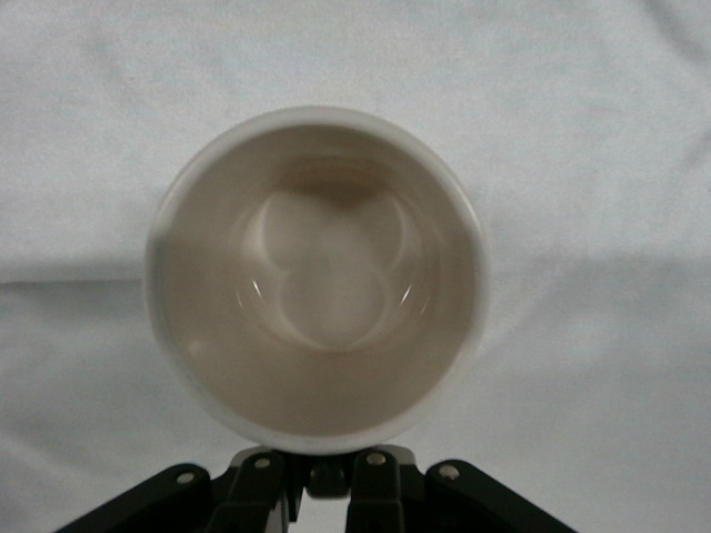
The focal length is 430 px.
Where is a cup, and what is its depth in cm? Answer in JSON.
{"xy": [314, 285], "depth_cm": 20.0}
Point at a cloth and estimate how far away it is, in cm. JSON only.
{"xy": [567, 110], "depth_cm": 21.6}
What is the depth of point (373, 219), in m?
0.198
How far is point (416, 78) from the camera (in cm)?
21.4
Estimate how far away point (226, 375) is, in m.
0.143
